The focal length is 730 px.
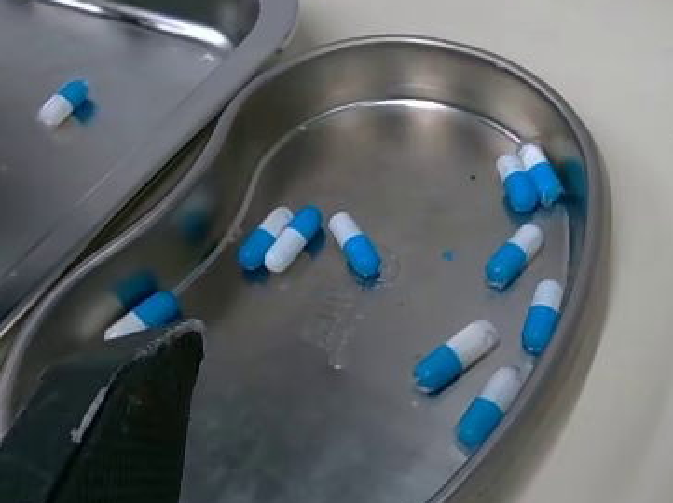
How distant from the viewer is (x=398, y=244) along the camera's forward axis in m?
0.204

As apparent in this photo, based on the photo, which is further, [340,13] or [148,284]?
[340,13]

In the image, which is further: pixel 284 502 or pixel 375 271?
pixel 375 271

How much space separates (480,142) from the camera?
0.222 meters

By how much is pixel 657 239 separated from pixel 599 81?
0.070 m

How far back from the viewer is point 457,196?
0.213 metres

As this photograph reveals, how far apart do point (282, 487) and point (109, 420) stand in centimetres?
9.6

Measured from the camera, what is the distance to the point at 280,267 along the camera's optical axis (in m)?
0.201

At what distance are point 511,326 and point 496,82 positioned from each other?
3.14 inches

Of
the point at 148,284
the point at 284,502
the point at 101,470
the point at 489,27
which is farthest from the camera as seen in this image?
the point at 489,27

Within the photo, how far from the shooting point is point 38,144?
0.254 metres

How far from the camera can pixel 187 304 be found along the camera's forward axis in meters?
0.198

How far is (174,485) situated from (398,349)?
10.0cm

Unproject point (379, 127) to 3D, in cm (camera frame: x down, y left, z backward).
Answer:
(-3.9, -1.4, -23.3)

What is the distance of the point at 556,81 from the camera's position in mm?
240

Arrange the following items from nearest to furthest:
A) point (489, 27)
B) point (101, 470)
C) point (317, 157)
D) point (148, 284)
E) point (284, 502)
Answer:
point (101, 470) < point (284, 502) < point (148, 284) < point (317, 157) < point (489, 27)

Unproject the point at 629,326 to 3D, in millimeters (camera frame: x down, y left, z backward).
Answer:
(19, -72, -175)

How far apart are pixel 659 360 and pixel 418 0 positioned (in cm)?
17.2

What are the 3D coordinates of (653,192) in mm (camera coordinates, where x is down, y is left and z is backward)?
(-17, -90, -202)

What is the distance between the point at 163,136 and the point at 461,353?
0.347 ft

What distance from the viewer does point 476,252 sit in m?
0.199

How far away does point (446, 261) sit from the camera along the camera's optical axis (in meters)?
0.198
